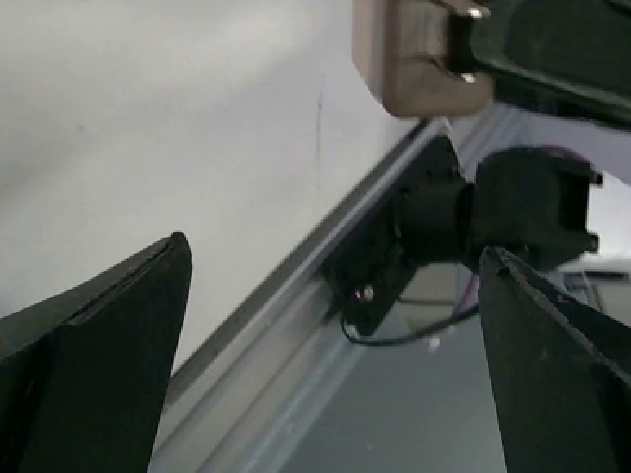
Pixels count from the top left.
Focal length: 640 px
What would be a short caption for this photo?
Wrist view over a white tabletop's edge
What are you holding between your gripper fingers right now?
Nothing is held between the gripper fingers.
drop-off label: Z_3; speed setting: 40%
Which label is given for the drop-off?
The drop-off label is Z_3.
Depth of the spot at x=220, y=426 from the viewer (cm)? A rough figure will do.
38 centimeters from the camera.
Quick one: depth of the spot at x=398, y=136 (cm)? A rough figure will do.
Roughly 53 centimeters from the viewpoint.
I want to know how far the spot at x=359, y=152 is from the camera. (in cm) A rough figure will do.
It's roughly 49 centimeters from the lens.
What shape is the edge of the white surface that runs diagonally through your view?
A straight line
does the point at x=428, y=22 sit further than 20 centimeters away from the lens
No
